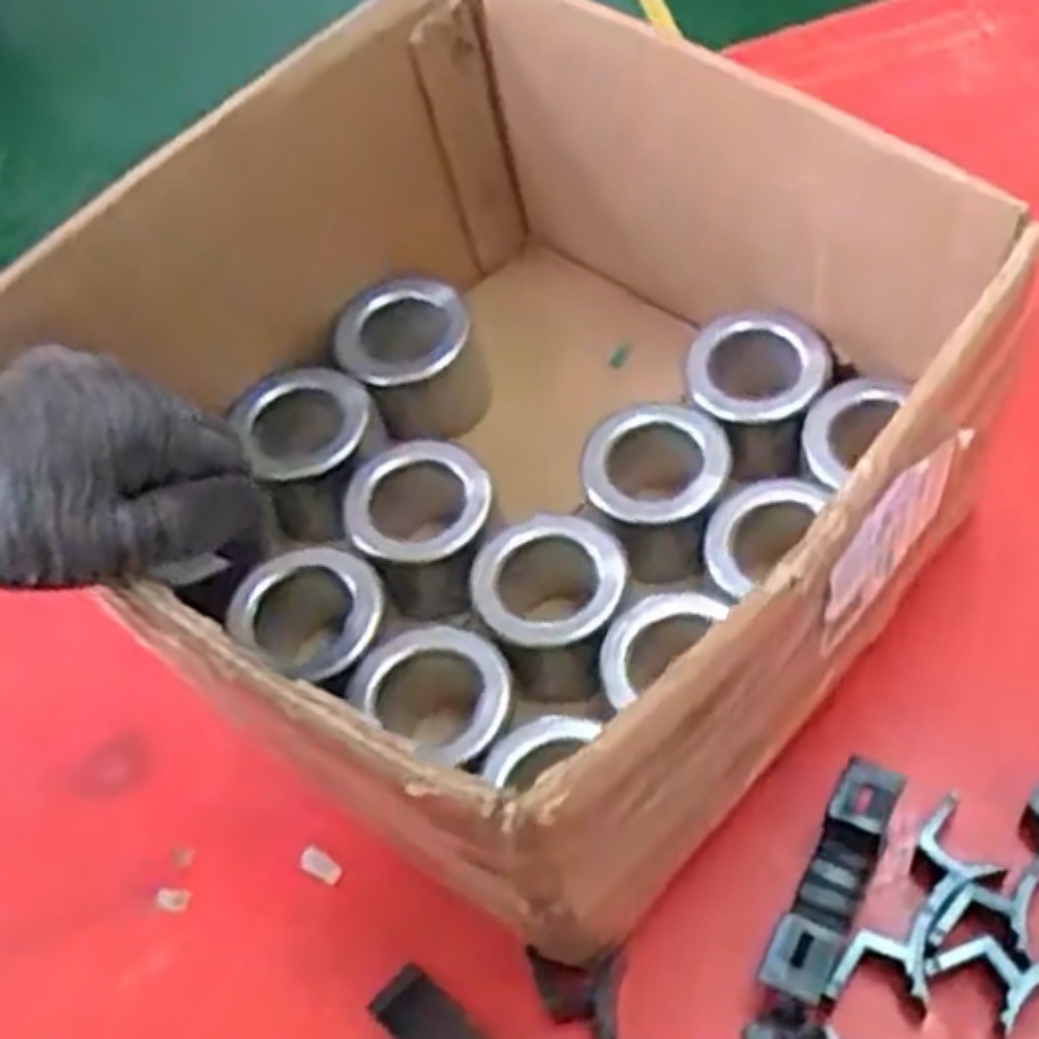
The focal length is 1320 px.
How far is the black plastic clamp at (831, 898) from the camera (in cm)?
53.6
